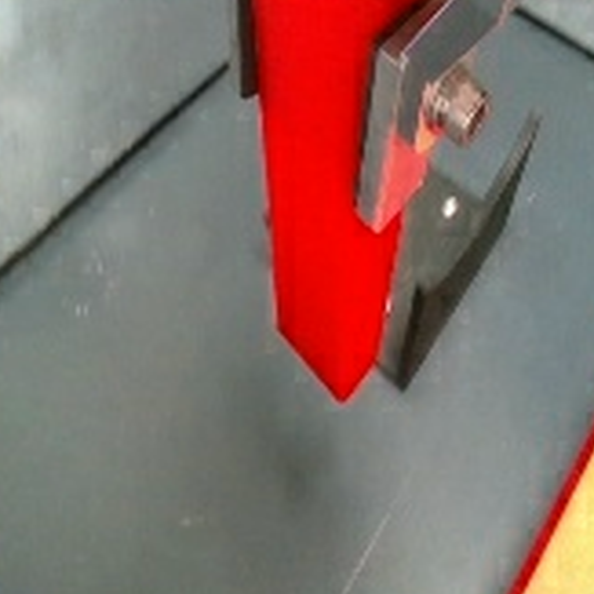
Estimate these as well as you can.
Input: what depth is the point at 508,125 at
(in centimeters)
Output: 42.1 centimeters
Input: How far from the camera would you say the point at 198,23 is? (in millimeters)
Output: 424 millimeters
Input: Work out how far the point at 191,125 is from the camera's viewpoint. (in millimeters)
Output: 419 millimeters
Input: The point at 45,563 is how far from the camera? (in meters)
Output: 0.285 meters
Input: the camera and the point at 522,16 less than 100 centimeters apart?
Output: yes
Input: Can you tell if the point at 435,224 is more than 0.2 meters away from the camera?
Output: yes
